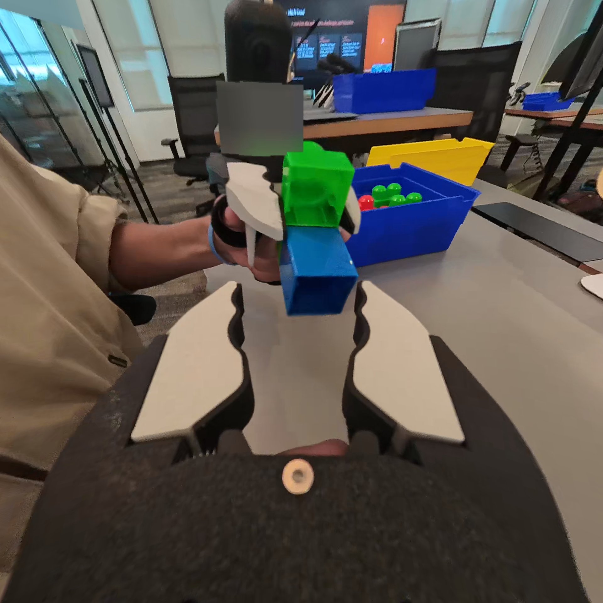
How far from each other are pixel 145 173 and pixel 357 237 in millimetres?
4834

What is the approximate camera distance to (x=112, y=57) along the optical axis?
366.7cm

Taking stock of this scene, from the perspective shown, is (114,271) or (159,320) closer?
(114,271)

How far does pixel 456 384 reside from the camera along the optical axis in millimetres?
72

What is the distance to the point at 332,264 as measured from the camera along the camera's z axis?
12.0cm

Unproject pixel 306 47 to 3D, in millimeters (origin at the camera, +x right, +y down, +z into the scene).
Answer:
(62, -3020, 3009)

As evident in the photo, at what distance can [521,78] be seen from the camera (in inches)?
176.87

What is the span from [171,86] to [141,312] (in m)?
2.250

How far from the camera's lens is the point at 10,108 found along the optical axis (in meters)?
2.919

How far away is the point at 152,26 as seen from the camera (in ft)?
11.746

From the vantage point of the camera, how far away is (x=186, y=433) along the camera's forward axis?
2.38 inches

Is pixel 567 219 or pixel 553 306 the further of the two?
pixel 567 219

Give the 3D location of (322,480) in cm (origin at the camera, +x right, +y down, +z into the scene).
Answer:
(0.4, 3.4, 4.9)

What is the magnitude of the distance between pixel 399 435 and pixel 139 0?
5.737 metres

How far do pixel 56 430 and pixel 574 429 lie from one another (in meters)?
0.433

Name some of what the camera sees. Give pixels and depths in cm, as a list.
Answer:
- counter (489, 326): 31.6 cm

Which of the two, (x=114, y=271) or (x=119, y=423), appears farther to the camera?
(x=114, y=271)

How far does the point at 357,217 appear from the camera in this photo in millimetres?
147
